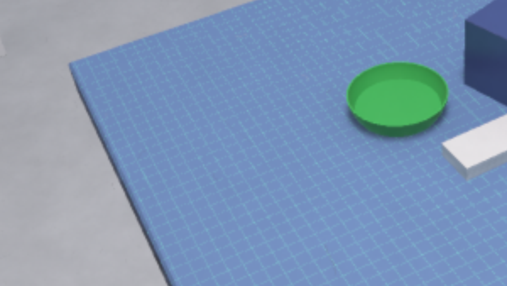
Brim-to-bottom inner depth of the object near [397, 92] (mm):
11 millimeters
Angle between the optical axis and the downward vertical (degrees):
49°
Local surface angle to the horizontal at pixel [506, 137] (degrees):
1°
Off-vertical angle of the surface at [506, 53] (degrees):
0°
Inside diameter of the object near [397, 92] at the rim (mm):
64 millimeters
